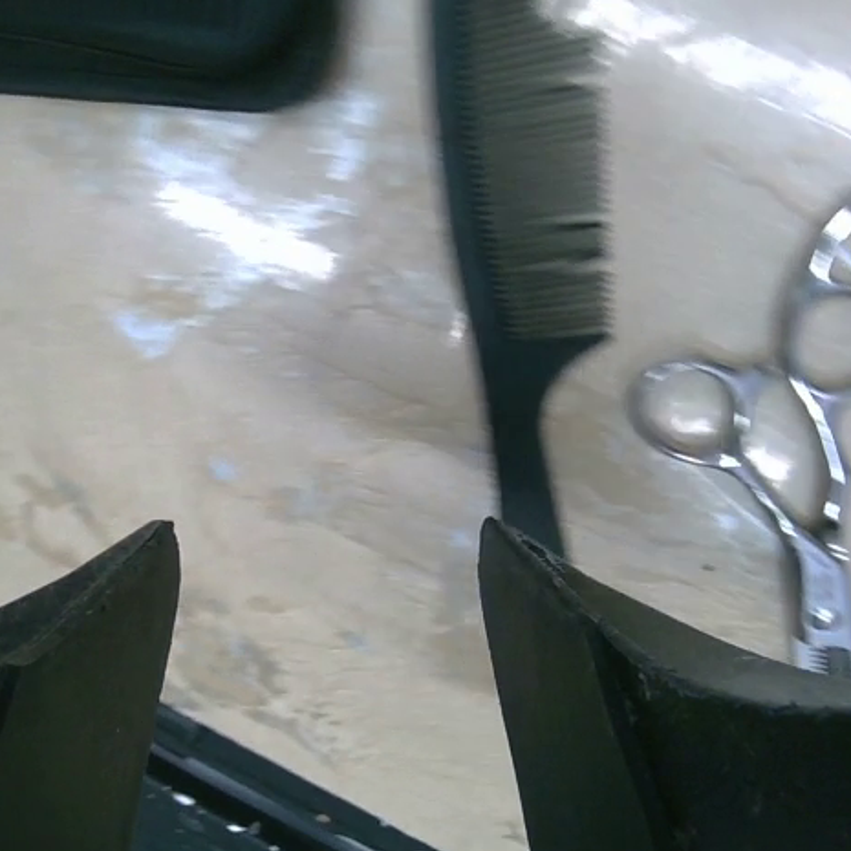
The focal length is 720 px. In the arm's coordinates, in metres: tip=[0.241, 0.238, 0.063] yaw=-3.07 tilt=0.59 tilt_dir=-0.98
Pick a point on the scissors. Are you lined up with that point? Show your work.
Scissors: at (824, 635)
Going straight down, the gripper lands at: (394, 443)
Offset right in the picture: about 0.113 m
Offset up in the picture: about -0.039 m
Picture right, in the arm's axes = (cos(yaw), sin(yaw)) = (cos(-3.07), sin(-3.07)) = (-0.997, -0.072)
Picture up, in the arm's axes = (-sin(yaw), cos(yaw)) = (0.072, -0.997)
Move = offset right * picture right + offset up * picture up = 0.113 * (-0.997, -0.072) + (-0.039) * (0.072, -0.997) = (-0.115, 0.031) m
Goal = tip + move = (0.241, 0.238) + (-0.115, 0.031) = (0.126, 0.269) m
Distance to move = sqrt((-0.115)^2 + 0.031^2) = 0.119 m
Lined up (within 0.02 m)? 0.119 >= 0.02, so no
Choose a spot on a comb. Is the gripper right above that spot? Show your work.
Comb: at (520, 99)
Going straight down, the gripper lands at: (394, 443)
Offset right in the picture: about 0.027 m
Offset up in the picture: about 0.085 m
Picture right, in the arm's axes = (cos(yaw), sin(yaw)) = (cos(-3.07), sin(-3.07)) = (-0.997, -0.072)
Picture up, in the arm's axes = (-sin(yaw), cos(yaw)) = (0.072, -0.997)
Move = offset right * picture right + offset up * picture up = 0.027 * (-0.997, -0.072) + 0.085 * (0.072, -0.997) = (-0.021, -0.087) m
Goal = tip + move = (0.241, 0.238) + (-0.021, -0.087) = (0.220, 0.151) m
Distance to move = sqrt((-0.021)^2 + (-0.087)^2) = 0.089 m
Lined up (within 0.02 m)? 0.089 >= 0.02, so no
